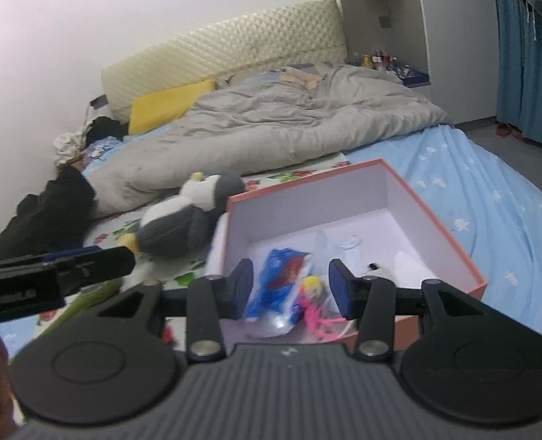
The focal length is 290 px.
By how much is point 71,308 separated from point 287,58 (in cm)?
190.0

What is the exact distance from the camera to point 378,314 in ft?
0.256

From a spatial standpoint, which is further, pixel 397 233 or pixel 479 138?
pixel 479 138

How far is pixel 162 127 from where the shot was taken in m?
1.652

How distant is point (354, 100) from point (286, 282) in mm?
802

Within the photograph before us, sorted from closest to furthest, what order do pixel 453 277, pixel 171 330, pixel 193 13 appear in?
pixel 453 277 → pixel 171 330 → pixel 193 13

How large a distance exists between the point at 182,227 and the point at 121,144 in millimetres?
1449

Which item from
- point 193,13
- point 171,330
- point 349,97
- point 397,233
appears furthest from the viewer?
point 193,13

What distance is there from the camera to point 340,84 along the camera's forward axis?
1100 mm

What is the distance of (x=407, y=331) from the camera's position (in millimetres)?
261

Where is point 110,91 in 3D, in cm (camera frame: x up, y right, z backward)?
(95.7, -126.6, -180.9)

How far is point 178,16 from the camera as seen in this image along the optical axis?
1603 mm

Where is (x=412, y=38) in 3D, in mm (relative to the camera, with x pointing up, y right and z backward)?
(1230, 950, -1492)

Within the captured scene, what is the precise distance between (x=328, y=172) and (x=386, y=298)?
0.462m

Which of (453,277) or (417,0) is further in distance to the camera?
(417,0)

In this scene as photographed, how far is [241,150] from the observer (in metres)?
0.795

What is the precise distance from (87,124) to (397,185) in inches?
87.84

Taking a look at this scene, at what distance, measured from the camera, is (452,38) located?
4.350ft

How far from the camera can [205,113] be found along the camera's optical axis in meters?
1.188

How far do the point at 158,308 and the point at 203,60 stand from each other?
2.073 meters

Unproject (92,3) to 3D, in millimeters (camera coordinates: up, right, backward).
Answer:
(1609, -1427, -1402)

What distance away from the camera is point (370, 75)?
1133 mm

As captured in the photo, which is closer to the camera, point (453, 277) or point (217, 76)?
point (453, 277)
